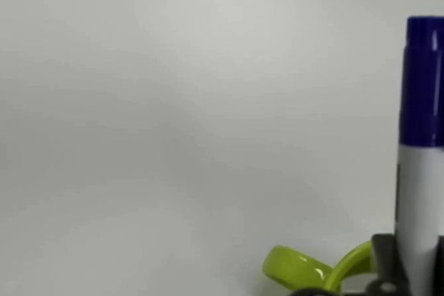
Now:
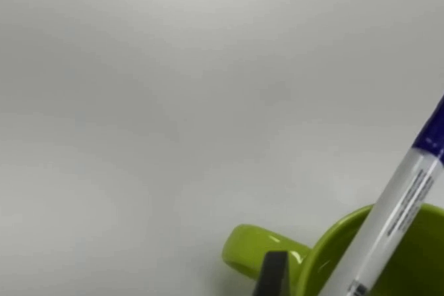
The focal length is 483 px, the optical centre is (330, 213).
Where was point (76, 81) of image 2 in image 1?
[141, 127]
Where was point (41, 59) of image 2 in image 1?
[114, 110]
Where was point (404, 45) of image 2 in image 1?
hidden
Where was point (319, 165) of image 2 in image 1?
[341, 196]
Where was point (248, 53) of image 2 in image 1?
[281, 101]
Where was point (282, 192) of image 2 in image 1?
[309, 219]
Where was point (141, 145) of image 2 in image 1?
[194, 180]
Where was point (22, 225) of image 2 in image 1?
[101, 246]
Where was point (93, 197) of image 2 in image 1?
[156, 223]
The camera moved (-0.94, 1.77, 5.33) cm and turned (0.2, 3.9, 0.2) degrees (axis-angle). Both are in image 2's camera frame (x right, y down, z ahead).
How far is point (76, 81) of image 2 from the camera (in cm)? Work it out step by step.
Match in image 1: (141, 127)
Lens distortion: small
Corrected for the turn = (141, 127) rotated by (-0.2, -3.9, -0.2) degrees = (102, 127)
Shift in y = 127 - 81 = 46 px
Pixels from centre = 127 - 213 = -86 px
Depth = (focal length · move down - pixels from centre · move ahead) / shift = (483 · 1.77 - (-86) · 5.33) / 46 = (854.91 - (-458.38)) / 46 = 1313.29 / 46 = 28.5 cm
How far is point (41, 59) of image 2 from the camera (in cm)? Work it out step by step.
Match in image 1: (114, 110)
Lens distortion: small
Corrected for the turn = (114, 110) rotated by (-0.2, -3.9, -0.2) degrees = (73, 109)
Shift in y = 109 - 59 = 50 px
Pixels from centre = 109 - 213 = -104 px
Depth = (focal length · move down - pixels from centre · move ahead) / shift = (483 · 1.77 - (-104) · 5.33) / 50 = (854.91 - (-554.32)) / 50 = 1409.23 / 50 = 28.2 cm
